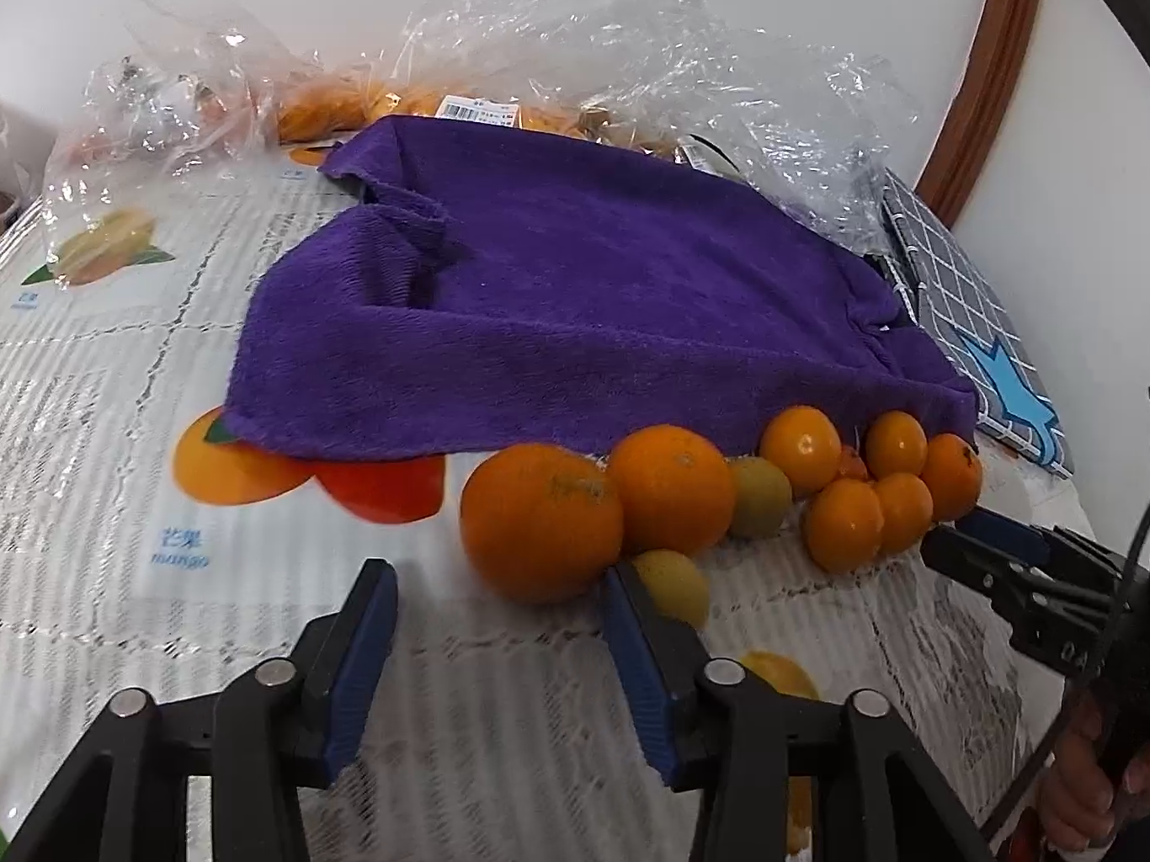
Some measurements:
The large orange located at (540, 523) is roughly 3.9 centimetres across.
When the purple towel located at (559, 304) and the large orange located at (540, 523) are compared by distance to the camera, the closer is the large orange.
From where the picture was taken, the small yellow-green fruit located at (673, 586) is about 11.9 centimetres away.
